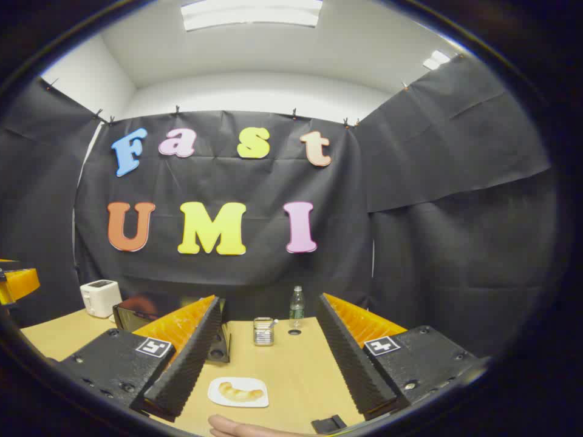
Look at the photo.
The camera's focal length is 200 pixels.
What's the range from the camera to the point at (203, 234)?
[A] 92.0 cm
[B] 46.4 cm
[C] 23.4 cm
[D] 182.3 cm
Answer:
[A] 92.0 cm
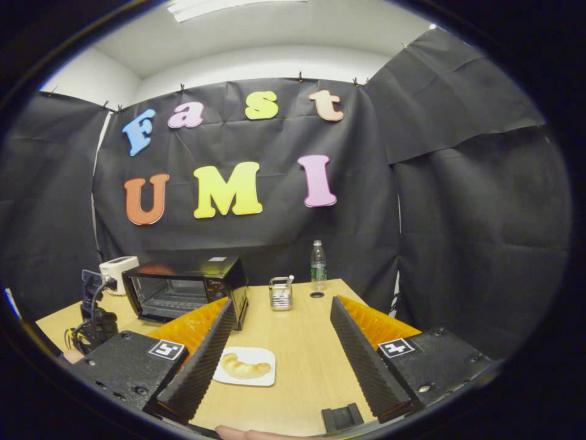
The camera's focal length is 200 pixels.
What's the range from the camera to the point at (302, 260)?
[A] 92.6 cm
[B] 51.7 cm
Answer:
[A] 92.6 cm
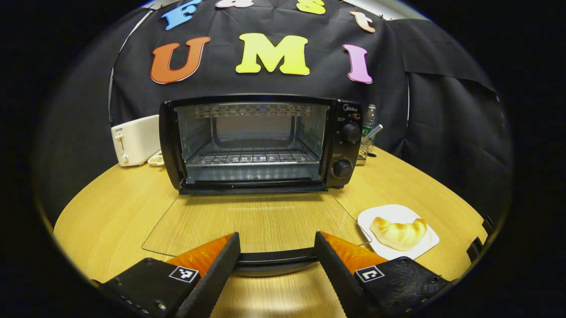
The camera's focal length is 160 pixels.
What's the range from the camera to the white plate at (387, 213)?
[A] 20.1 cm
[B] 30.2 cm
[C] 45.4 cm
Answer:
[A] 20.1 cm
